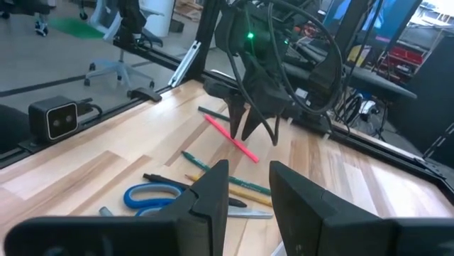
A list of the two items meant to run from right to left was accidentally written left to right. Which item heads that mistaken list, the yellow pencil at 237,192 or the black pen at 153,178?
the black pen
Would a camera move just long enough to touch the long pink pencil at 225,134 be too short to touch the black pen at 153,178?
no
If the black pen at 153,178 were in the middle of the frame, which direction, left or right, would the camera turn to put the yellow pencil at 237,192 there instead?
right
